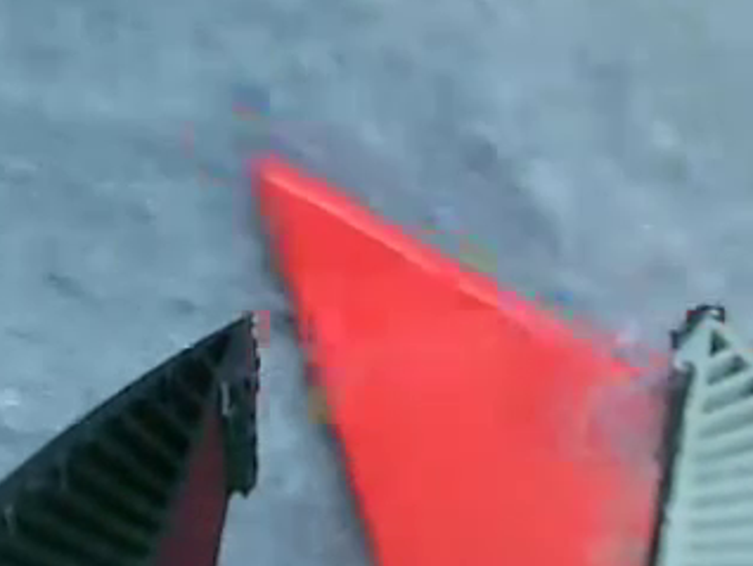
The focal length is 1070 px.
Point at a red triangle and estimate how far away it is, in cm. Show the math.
Position in the image: (462, 396)
Opposite edges: (332, 423), (597, 334)
Size in the image = sqrt((597 - 332)^2 + (423 - 334)^2) = 280 px
True size ≈ 3.7 cm
Depth = focal length * true size / size in the image = 1070 * 3.7 / 280 = 14.1 cm
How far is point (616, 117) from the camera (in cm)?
14.0
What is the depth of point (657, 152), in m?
0.140
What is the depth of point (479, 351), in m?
0.137
